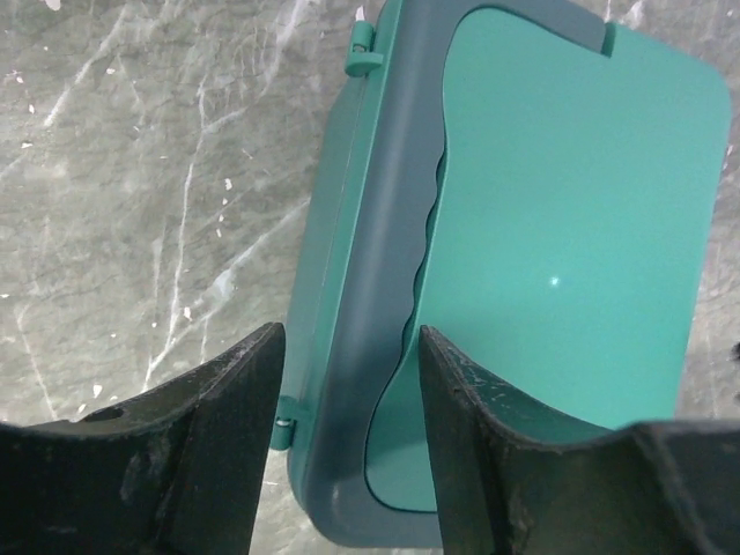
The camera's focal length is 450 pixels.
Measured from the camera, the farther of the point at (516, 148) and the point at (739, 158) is the point at (739, 158).
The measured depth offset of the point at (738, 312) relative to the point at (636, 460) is 374mm.
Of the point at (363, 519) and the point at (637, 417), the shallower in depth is the point at (363, 519).
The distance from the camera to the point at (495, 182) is 158mm.
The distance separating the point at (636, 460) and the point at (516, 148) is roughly 145mm.
